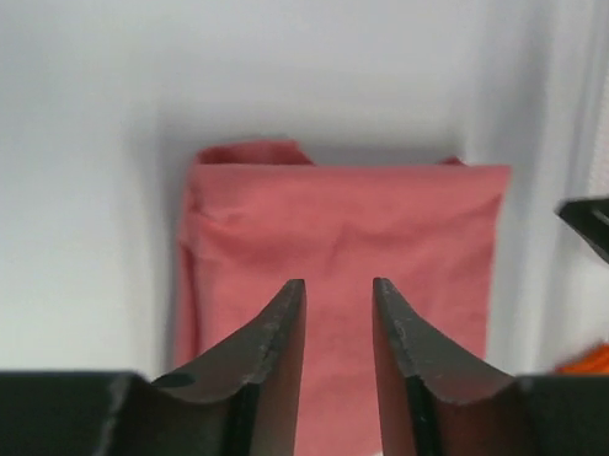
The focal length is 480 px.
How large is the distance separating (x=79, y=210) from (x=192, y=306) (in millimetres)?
72

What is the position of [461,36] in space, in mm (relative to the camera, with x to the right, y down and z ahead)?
(123, -150, 366)

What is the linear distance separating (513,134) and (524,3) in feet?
0.38

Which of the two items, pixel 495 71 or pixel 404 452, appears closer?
pixel 404 452

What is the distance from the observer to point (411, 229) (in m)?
0.34

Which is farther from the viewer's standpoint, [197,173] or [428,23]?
[428,23]

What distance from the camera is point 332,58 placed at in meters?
0.29

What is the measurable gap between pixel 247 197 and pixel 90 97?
0.09 metres

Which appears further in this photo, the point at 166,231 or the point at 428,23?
the point at 428,23

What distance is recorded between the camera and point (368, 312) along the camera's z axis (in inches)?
12.75

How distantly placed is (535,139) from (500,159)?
6.9cm

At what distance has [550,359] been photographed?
22.65 inches

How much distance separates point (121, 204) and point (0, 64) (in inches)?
2.72

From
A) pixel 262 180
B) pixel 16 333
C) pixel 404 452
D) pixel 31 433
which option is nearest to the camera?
pixel 31 433

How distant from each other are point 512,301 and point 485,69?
9.38 inches

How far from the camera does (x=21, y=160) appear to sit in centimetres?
19.8

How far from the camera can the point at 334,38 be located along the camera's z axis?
0.29 metres

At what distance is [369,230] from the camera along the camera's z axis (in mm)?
312

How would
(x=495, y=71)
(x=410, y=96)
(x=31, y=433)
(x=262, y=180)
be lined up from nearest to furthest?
(x=31, y=433)
(x=262, y=180)
(x=410, y=96)
(x=495, y=71)

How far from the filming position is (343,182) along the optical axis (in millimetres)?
292

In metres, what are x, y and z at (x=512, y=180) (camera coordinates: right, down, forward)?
(0.199, -0.047, 0.447)

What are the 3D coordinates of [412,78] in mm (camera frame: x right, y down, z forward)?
(77, -107, 337)

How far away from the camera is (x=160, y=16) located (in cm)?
22.2
